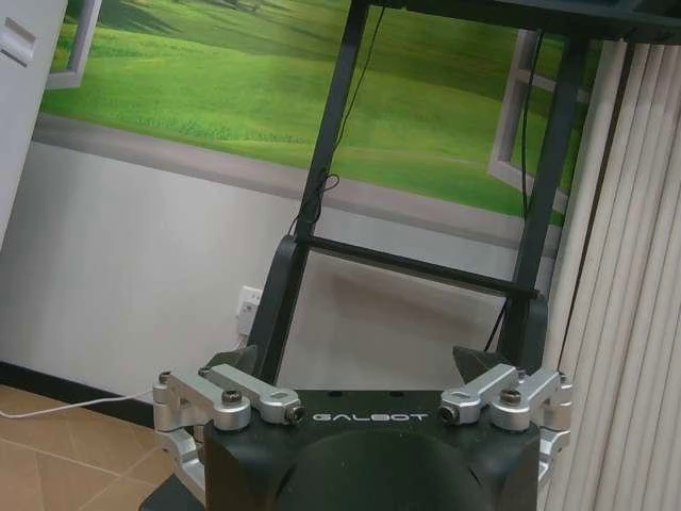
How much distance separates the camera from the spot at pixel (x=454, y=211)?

1.087 metres

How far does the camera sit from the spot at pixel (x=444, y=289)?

1.081 metres

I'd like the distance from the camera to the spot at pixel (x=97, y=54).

1.190 metres

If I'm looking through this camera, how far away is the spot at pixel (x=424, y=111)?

1.104 metres

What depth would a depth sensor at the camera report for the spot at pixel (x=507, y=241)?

1.073 metres

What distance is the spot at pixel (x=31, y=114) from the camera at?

0.948 metres

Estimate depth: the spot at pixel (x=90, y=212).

1.172 metres

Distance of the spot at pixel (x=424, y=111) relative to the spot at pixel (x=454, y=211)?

0.280 metres

